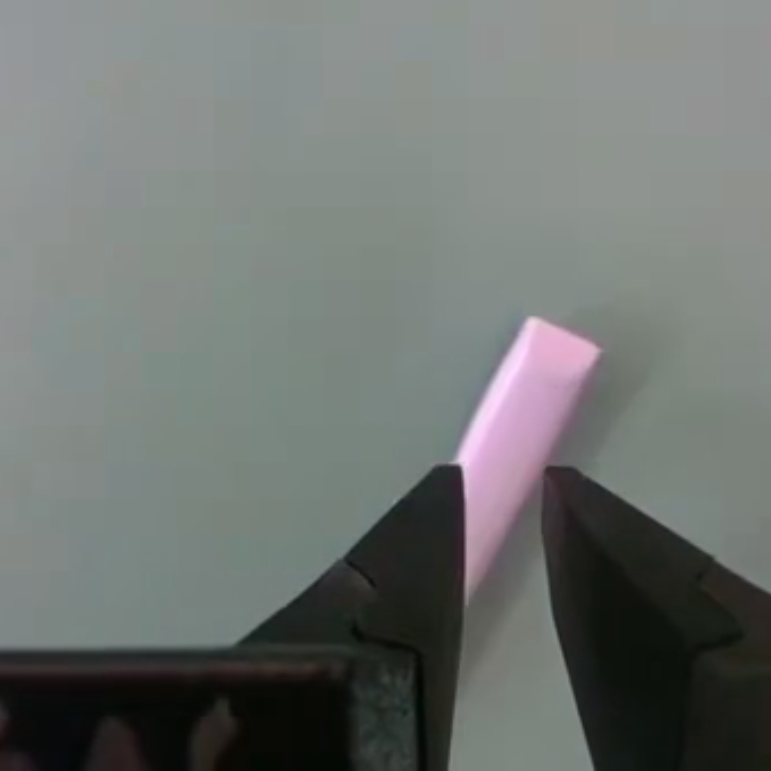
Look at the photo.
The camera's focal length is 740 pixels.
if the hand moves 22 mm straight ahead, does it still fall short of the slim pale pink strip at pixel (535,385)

Yes.

